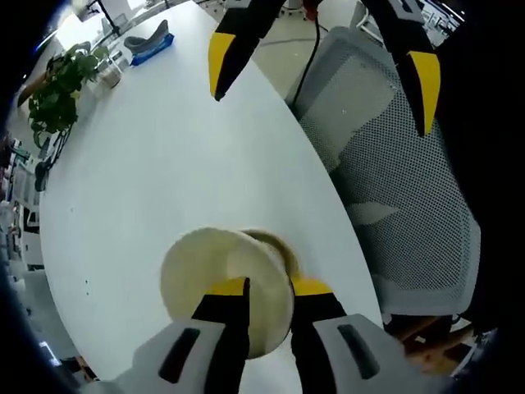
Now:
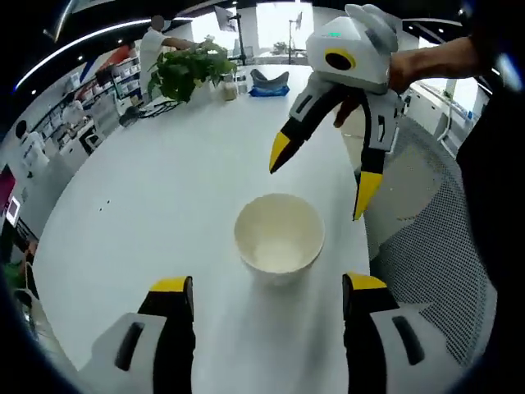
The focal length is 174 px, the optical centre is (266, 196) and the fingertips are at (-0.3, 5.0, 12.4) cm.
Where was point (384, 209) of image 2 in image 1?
[335, 127]
